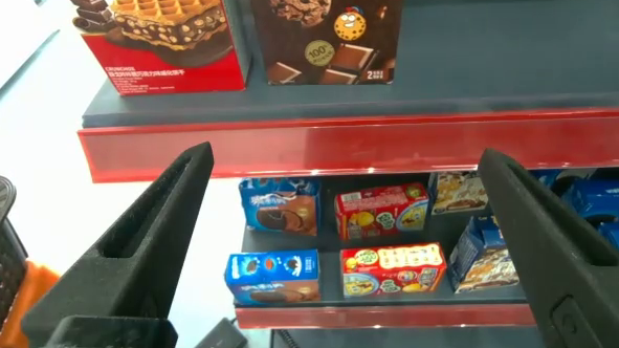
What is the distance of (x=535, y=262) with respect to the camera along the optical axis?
0.091 m

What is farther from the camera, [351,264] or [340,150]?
[351,264]

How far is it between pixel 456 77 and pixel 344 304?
1.281 feet

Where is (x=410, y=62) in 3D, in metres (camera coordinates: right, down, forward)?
(0.073, -0.081, 0.248)

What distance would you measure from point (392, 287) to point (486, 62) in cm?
36.5

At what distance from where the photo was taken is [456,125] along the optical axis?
0.217 metres

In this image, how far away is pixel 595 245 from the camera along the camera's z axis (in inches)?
3.16

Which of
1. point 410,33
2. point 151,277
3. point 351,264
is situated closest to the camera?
point 151,277

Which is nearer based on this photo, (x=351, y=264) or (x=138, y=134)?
(x=138, y=134)

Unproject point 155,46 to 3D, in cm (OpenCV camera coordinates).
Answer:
(-9.7, -8.1, 21.9)

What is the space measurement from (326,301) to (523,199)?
0.462 meters

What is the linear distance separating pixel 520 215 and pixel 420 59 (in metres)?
0.179

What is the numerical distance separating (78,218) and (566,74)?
1.625 metres

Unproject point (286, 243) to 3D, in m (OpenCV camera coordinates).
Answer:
(-0.040, 0.122, 0.600)

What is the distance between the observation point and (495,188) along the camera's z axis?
112mm

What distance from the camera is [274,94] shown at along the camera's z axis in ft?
0.774

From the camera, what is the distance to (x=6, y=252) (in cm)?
28.9

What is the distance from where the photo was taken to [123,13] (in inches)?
7.93

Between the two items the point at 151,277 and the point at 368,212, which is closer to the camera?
the point at 151,277

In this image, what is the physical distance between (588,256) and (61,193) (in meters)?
1.787

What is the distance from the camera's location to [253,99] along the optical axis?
9.26 inches

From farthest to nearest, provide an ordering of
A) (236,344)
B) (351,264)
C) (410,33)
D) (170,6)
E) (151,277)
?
(236,344) → (351,264) → (410,33) → (170,6) → (151,277)

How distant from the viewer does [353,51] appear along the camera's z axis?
0.713ft
